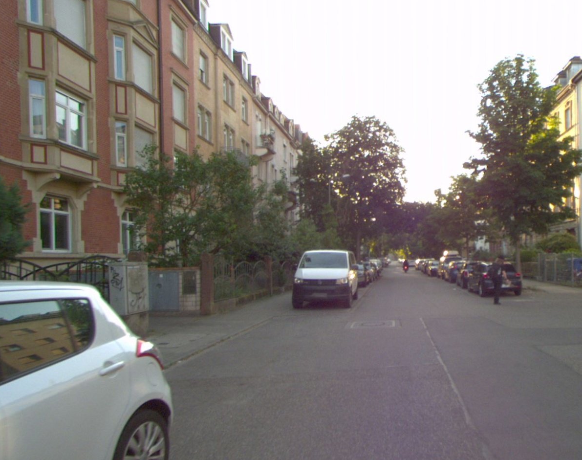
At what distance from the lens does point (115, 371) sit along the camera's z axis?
3.12 meters

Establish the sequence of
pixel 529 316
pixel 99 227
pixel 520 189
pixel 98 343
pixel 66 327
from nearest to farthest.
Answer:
pixel 66 327
pixel 98 343
pixel 529 316
pixel 520 189
pixel 99 227

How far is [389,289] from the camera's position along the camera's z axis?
23.5 meters

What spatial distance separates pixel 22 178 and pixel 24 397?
50.0ft

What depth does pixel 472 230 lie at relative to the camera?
3062cm

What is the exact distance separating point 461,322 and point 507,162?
1038cm

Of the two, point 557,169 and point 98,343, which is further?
point 557,169

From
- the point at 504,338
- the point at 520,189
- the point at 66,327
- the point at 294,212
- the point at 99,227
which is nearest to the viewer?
the point at 66,327

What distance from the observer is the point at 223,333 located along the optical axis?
10.9 meters

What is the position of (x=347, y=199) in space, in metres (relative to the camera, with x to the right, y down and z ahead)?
(5.49, -2.77, 40.59)

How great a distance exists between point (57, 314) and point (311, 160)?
37.7 m

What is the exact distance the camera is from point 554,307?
42.3 feet

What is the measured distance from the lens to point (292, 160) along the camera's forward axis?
174ft

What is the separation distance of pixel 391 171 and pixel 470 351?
103 feet

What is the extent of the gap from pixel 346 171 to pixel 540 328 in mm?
31566

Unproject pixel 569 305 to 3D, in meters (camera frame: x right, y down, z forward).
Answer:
(9.37, 2.51, 13.06)

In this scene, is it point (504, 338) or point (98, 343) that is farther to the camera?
point (504, 338)

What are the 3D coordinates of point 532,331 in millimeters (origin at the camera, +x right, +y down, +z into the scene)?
(5203, 2173, 8515)

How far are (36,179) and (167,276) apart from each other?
5934mm

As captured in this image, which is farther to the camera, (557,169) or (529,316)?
(557,169)

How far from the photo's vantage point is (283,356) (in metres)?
8.02

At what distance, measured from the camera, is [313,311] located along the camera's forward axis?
48.9 feet

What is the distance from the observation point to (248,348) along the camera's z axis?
9.00 meters
